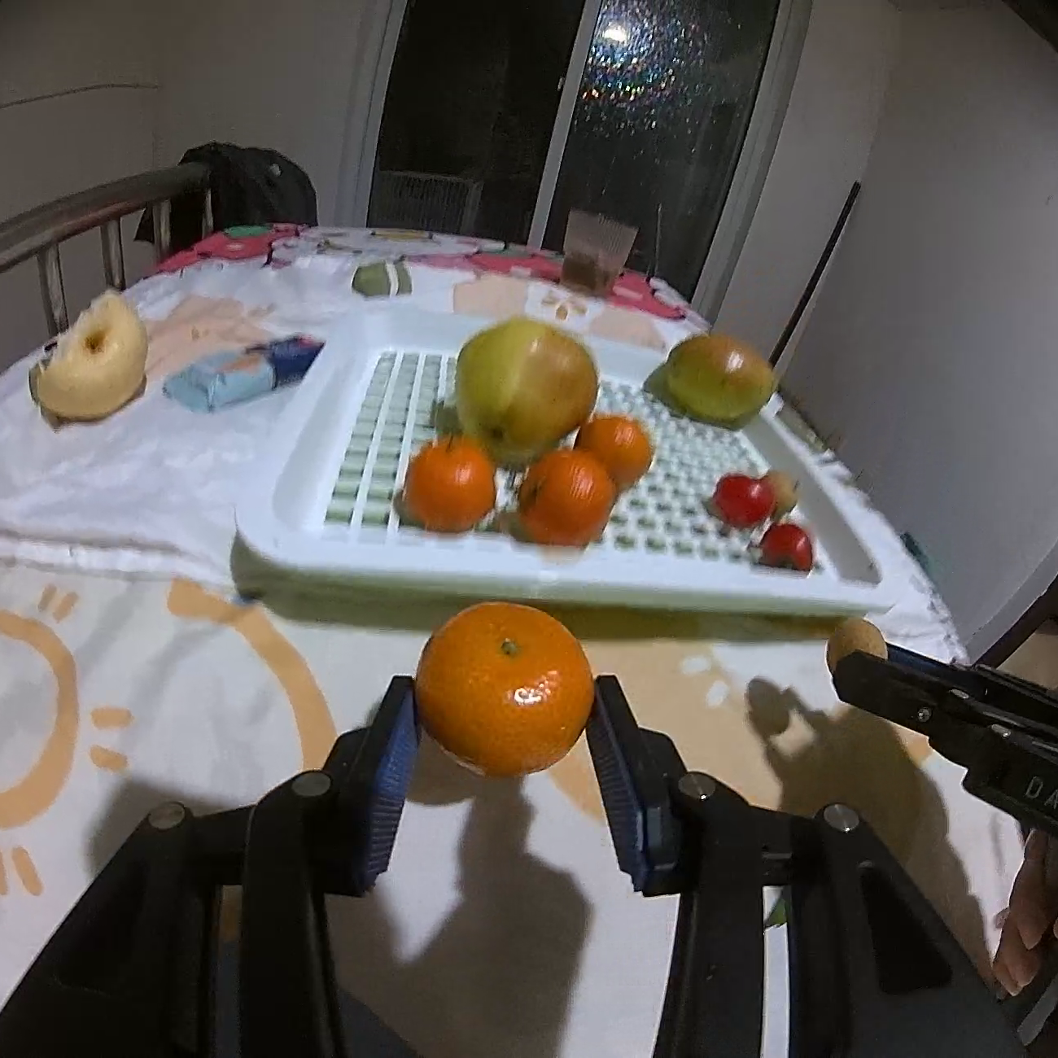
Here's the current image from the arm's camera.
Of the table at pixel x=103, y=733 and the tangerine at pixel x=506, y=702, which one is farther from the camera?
the table
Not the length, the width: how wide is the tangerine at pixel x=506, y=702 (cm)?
3.9 cm
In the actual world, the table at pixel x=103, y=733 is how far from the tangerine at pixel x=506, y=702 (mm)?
140 mm
